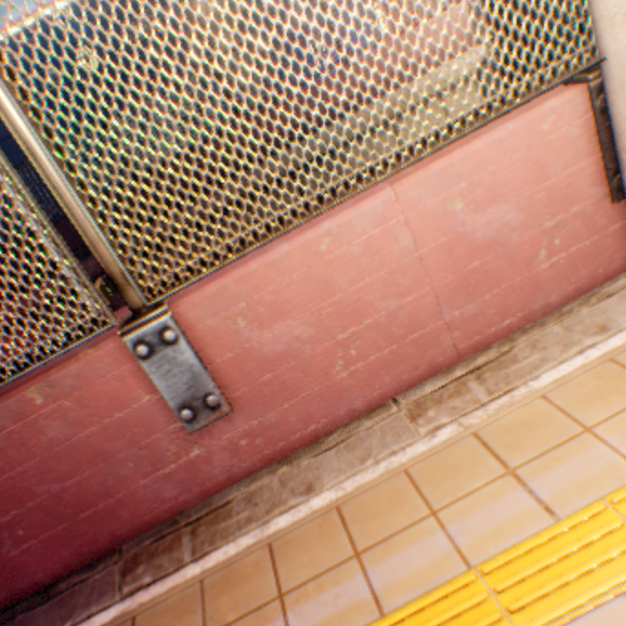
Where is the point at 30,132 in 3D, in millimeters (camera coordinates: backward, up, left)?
(-2340, 659, 1066)

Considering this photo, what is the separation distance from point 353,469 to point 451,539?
2.31ft

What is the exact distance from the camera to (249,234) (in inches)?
96.7

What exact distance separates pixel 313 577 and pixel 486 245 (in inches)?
68.4

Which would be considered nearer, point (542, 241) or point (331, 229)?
point (331, 229)

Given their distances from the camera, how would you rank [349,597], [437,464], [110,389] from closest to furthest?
[349,597] → [437,464] → [110,389]

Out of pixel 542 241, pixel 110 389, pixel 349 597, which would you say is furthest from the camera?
pixel 542 241

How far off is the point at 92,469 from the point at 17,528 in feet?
1.59

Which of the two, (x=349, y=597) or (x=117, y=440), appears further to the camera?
(x=117, y=440)

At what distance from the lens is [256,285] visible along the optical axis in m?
2.69

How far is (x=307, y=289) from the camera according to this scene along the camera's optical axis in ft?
9.02

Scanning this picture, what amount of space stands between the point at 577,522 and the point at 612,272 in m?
1.63

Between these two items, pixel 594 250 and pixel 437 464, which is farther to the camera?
pixel 594 250

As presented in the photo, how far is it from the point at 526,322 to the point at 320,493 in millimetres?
1394

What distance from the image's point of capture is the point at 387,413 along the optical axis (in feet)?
9.52

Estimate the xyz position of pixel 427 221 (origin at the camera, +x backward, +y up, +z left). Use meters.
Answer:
(-2.78, 0.40, -0.53)

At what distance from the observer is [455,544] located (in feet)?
6.67

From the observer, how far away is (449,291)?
114 inches

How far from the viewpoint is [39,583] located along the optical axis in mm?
2878

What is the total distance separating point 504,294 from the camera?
2.97m

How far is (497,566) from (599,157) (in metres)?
2.01

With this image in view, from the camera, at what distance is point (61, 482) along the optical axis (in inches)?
109

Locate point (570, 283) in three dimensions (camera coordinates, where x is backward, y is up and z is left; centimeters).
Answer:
(-303, 13, -133)
